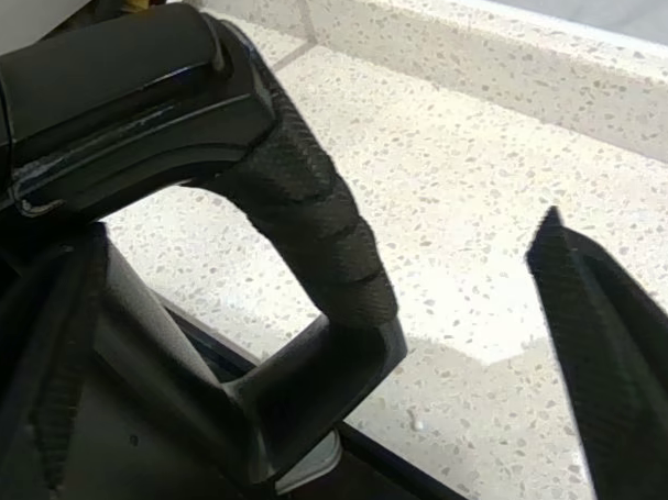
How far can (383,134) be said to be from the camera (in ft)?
1.258

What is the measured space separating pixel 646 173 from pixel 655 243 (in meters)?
0.041

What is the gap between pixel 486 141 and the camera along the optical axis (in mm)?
366

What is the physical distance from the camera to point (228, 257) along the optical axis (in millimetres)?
333

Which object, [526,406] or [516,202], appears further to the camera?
[516,202]

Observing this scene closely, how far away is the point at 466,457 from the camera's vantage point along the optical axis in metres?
0.264

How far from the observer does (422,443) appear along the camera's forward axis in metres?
0.269

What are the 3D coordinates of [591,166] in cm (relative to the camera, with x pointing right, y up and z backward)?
(11.8, 3.9, -34.3)

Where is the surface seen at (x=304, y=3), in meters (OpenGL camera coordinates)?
(-0.019, 0.144, -0.418)

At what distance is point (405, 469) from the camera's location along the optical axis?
244 millimetres

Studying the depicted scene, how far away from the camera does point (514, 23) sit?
0.345 m

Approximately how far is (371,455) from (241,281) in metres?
0.109

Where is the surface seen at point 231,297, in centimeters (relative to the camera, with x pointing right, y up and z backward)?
(-4.7, -2.2, -31.8)

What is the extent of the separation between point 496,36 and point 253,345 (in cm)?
18.7

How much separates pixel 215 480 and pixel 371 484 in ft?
0.260

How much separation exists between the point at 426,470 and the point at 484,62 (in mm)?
208

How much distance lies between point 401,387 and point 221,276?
3.88 inches

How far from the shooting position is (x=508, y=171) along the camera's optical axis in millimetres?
350

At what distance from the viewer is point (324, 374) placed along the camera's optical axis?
20.7 cm
